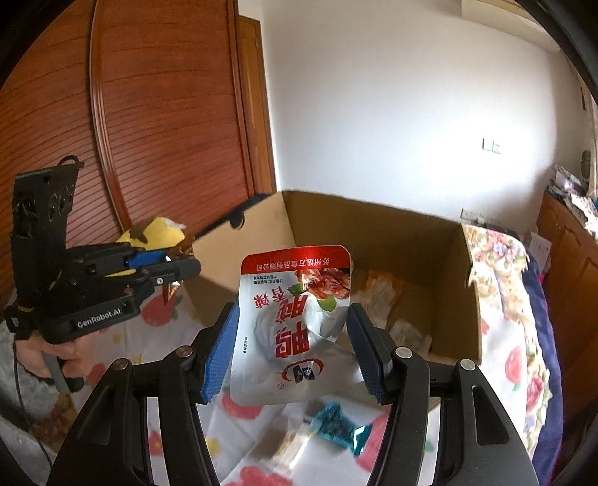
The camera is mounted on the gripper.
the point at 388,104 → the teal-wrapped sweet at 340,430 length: 189.8 cm
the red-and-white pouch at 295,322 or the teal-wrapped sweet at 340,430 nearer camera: the red-and-white pouch
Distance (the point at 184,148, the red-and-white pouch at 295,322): 92.7 cm
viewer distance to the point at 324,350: 10.8 cm
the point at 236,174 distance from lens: 109.8 cm
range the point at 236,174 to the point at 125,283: 106.8 cm
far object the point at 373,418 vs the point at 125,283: the point at 373,418
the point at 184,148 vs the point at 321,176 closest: the point at 184,148
